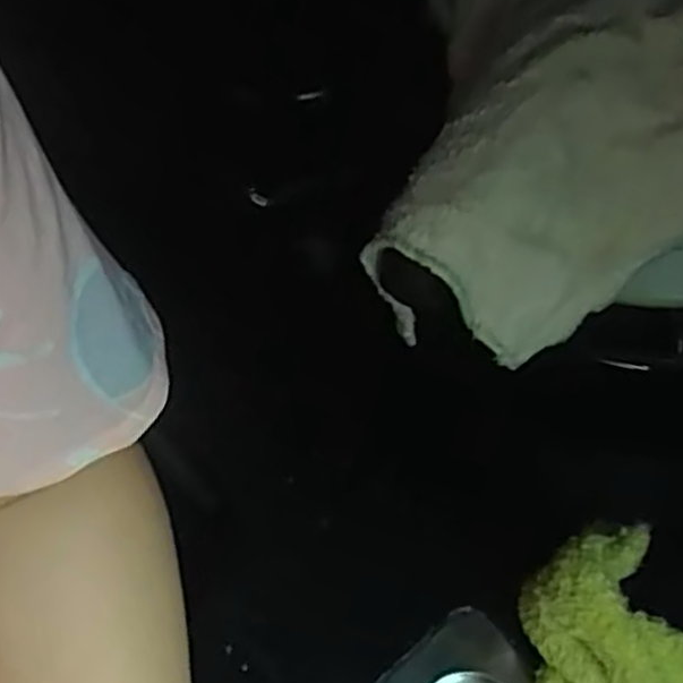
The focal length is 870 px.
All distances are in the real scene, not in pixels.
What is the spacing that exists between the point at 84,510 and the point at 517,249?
0.19m

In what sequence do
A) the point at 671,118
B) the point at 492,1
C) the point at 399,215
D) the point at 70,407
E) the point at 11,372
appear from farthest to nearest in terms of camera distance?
the point at 492,1 → the point at 671,118 → the point at 399,215 → the point at 70,407 → the point at 11,372

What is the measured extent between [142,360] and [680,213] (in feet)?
0.75

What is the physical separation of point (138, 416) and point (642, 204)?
220 mm

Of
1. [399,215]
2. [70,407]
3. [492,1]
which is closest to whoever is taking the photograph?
[70,407]

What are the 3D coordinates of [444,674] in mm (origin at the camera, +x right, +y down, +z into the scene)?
(54, 172, 449)

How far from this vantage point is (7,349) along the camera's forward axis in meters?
0.22

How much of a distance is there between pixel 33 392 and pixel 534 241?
0.647 feet

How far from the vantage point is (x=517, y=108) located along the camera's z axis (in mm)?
325

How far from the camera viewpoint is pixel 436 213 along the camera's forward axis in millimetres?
311

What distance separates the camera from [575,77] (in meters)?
0.33

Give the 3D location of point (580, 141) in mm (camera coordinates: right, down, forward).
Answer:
(97, -81, 343)

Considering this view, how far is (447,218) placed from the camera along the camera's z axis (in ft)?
1.02

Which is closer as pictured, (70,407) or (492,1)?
(70,407)

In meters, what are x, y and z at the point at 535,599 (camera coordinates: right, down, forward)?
(0.094, 0.125, 0.416)

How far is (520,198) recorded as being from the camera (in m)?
0.33

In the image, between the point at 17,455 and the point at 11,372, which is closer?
the point at 11,372

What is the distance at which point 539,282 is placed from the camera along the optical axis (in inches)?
13.90

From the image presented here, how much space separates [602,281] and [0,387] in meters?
0.25

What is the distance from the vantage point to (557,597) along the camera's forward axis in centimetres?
40.4

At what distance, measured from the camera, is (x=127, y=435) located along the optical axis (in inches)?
11.48

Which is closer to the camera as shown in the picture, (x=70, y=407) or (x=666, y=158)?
(x=70, y=407)

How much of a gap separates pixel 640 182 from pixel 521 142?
6.6 centimetres
